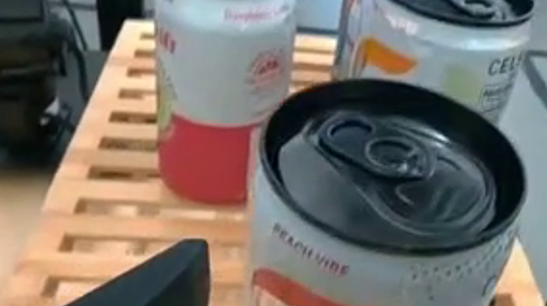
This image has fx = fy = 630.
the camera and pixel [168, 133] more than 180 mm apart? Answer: yes
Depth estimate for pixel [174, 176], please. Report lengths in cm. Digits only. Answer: 33.1
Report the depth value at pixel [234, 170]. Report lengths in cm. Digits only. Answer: 31.8
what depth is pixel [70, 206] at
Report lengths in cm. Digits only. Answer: 33.2
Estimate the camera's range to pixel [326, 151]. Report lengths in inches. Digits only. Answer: 4.9
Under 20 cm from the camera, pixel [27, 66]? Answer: no
